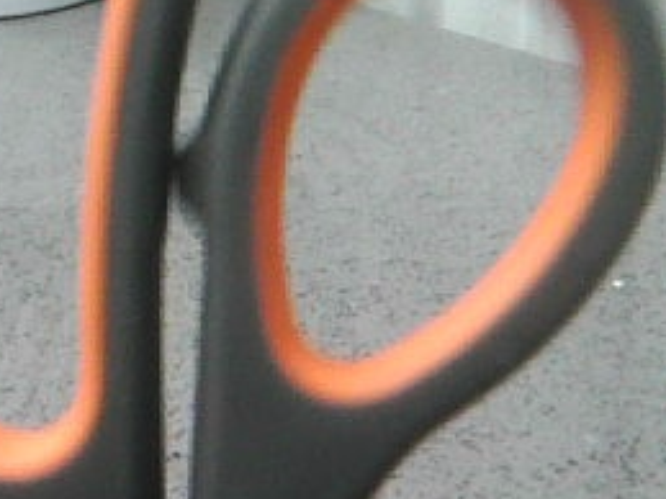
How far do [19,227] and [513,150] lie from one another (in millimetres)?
214

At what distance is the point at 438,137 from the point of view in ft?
1.894

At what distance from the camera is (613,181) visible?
102 millimetres

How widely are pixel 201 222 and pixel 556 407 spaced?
0.931 ft

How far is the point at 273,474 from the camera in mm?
101

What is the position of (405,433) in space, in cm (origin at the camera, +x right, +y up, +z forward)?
(0.6, -1.5, 10.2)

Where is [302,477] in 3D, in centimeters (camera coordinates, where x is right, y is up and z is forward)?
(-0.2, -1.8, 10.2)

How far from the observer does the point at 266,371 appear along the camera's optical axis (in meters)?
0.100

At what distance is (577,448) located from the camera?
1.148 feet

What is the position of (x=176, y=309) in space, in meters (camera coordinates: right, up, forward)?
(-0.056, -0.022, 0.449)

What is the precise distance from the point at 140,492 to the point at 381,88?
0.562m

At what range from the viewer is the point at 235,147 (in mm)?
96

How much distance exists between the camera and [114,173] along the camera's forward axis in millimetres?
96

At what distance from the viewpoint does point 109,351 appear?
98 mm

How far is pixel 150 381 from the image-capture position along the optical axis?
0.100 meters

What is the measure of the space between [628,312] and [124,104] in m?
0.342
